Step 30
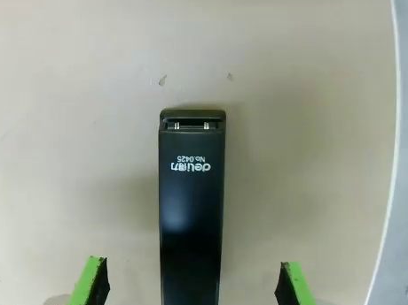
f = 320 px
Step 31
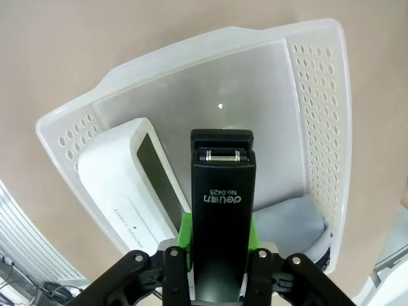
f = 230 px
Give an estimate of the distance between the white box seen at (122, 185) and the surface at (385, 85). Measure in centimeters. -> 28.4 cm
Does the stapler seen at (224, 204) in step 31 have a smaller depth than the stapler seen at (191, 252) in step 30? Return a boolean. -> True
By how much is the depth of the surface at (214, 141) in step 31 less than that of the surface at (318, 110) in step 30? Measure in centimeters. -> 5.8 cm
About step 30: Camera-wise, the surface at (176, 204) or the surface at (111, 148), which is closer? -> The surface at (176, 204)
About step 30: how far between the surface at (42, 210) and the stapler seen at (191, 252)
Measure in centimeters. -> 10.9 cm
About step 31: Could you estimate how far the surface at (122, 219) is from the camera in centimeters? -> 17.4 cm
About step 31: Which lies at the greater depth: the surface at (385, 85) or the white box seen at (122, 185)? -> The surface at (385, 85)
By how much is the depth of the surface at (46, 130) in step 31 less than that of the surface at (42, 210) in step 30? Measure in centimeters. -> 5.6 cm
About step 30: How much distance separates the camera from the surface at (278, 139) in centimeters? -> 16.6 cm
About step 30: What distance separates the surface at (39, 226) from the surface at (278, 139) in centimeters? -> 16.5 cm
